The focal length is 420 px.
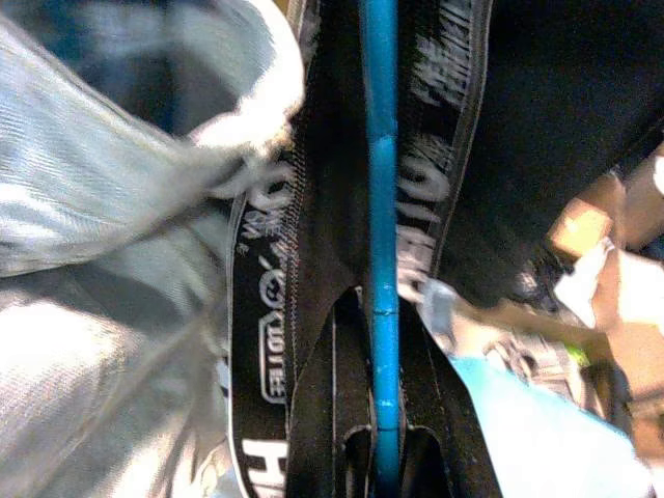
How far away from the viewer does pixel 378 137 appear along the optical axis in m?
0.07

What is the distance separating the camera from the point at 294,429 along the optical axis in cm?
6.9

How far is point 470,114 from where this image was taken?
0.430 ft

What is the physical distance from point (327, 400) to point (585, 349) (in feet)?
3.18

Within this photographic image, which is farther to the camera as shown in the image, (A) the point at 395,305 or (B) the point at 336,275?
(B) the point at 336,275

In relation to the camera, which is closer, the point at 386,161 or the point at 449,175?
the point at 386,161

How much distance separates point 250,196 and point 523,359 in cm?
86.0

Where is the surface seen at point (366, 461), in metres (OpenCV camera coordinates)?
(0.006, 0.035, 0.067)

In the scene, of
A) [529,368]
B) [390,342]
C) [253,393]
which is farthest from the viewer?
[529,368]

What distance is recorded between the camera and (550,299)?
86.2 cm

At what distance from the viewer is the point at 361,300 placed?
89 mm

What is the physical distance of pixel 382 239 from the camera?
7.3cm

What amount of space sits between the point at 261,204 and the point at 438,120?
61 millimetres

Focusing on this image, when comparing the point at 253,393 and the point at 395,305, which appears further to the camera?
the point at 253,393

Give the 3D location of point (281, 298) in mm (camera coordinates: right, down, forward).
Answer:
(-15, 16, 128)

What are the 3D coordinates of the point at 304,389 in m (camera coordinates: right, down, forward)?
(-0.005, 0.025, 0.072)

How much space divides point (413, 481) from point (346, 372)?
0.065 feet

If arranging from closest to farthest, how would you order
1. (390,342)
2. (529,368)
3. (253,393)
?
(390,342) < (253,393) < (529,368)

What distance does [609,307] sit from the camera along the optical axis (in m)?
0.86

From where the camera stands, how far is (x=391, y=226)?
0.07 m

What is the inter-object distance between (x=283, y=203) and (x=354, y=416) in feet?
0.23

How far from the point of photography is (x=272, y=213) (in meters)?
0.12
